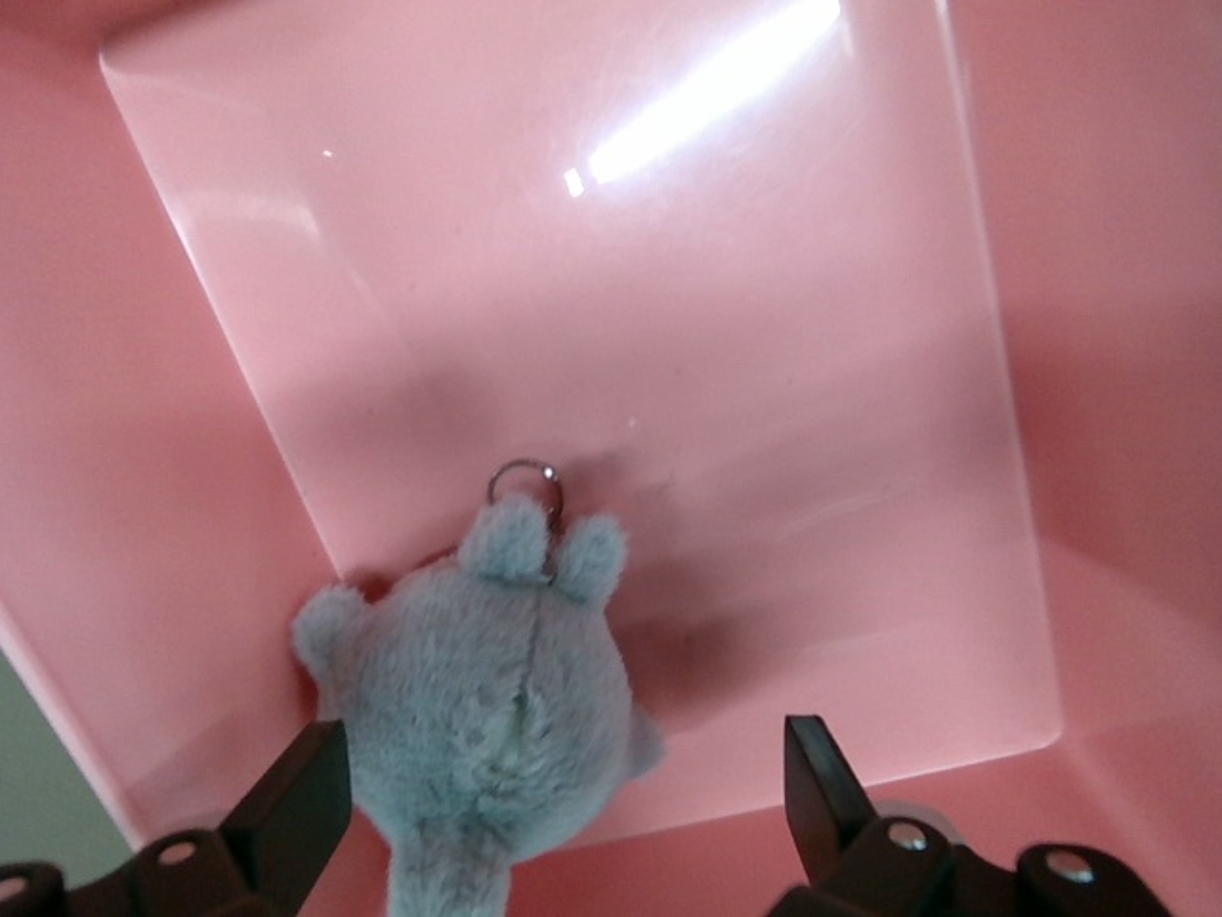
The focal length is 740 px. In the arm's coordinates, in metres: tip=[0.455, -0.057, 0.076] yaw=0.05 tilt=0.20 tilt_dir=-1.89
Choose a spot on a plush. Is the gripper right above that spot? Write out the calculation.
Plush: at (478, 686)
Going straight down, the gripper lands at: (583, 647)
Gap right in the picture: about -0.025 m
Gap up in the picture: about -0.003 m
Picture right, in the arm's axes = (cos(yaw), sin(yaw)) = (cos(0.05), sin(0.05)) = (0.999, 0.050)
Picture up, in the arm's axes = (-sin(yaw), cos(yaw)) = (-0.050, 0.999)
Move = gap right * picture right + gap up * picture up = -0.025 * (0.999, 0.050) + (-0.003) * (-0.050, 0.999) = (-0.025, -0.004) m
Goal = tip + move = (0.455, -0.057) + (-0.025, -0.004) = (0.430, -0.061) m
Length of the move = sqrt((-0.025)^2 + (-0.004)^2) = 0.025 m
Lined up (within 0.02 m)? 0.025 >= 0.02, so no
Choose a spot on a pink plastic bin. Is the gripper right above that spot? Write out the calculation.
Pink plastic bin: at (837, 287)
Going straight down, the gripper lands at: (583, 647)
Gap right in the picture: about 0.069 m
Gap up in the picture: about 0.090 m
Picture right, in the arm's axes = (cos(yaw), sin(yaw)) = (cos(0.05), sin(0.05)) = (0.999, 0.050)
Picture up, in the arm's axes = (-sin(yaw), cos(yaw)) = (-0.050, 0.999)
Move = gap right * picture right + gap up * picture up = 0.069 * (0.999, 0.050) + 0.090 * (-0.050, 0.999) = (0.064, 0.093) m
Goal = tip + move = (0.455, -0.057) + (0.064, 0.093) = (0.519, 0.036) m
Length of the move = sqrt(0.064^2 + 0.093^2) = 0.113 m
Lined up (within 0.02 m)? 0.113 >= 0.02, so no
